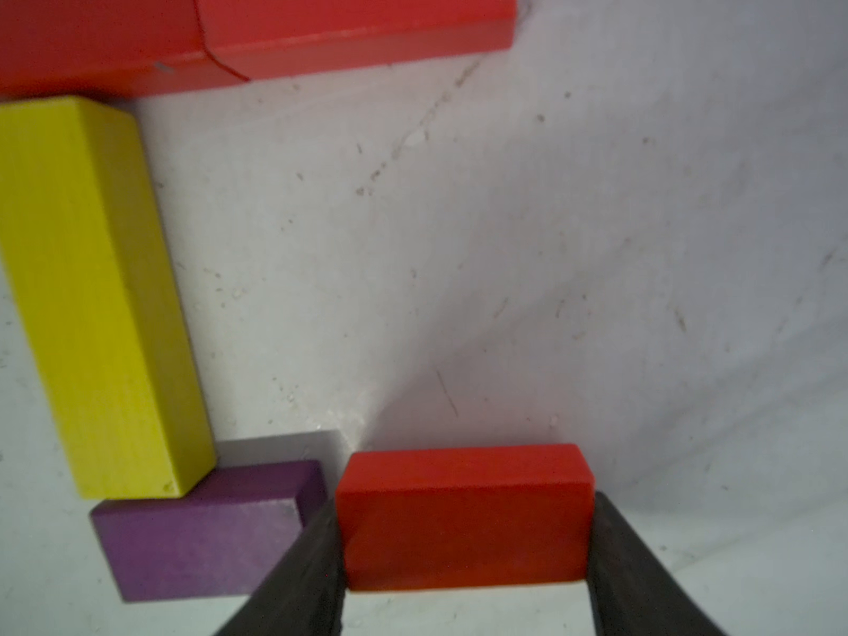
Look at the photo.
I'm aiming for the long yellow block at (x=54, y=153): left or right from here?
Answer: left
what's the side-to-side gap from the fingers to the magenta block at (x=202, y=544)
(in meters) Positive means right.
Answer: -0.070
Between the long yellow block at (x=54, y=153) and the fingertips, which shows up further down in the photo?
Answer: The fingertips
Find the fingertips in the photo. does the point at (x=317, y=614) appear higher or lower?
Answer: Lower
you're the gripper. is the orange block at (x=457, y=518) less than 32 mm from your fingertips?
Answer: Yes
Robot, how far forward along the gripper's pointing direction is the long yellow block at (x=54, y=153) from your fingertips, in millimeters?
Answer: 20
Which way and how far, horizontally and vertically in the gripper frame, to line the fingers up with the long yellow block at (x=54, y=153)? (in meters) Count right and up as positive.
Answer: -0.090, 0.082
